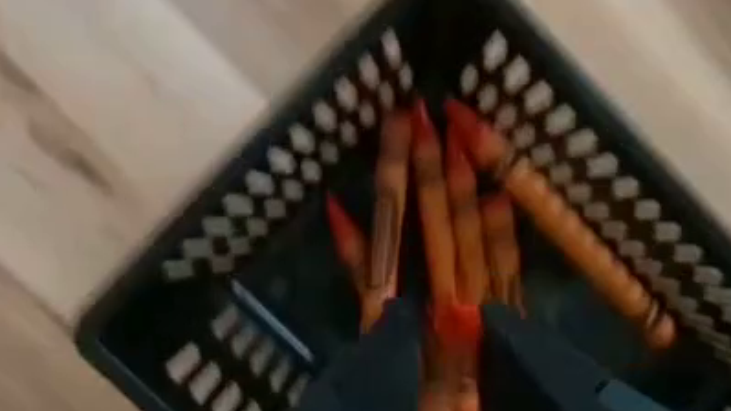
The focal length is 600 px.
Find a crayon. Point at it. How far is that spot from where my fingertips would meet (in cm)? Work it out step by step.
Where the fingertips would meet: pixel (457, 326), depth: about 10.9 cm
Crayon: pixel (545, 206), depth: about 15.8 cm
Ahead = object depth - fingertip depth = 15.8 - 10.9 = 4.9 cm
Right of the fingertips: about 2.8 cm
Down from the fingertips: about -2.3 cm
Distance = sqrt(ahead^2 + right^2 + down^2) = sqrt(4.9^2 + 2.8^2 + (-2.3)^2) = 6.1 cm
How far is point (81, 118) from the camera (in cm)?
17.1
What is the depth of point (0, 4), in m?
0.167
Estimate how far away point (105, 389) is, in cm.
18.1
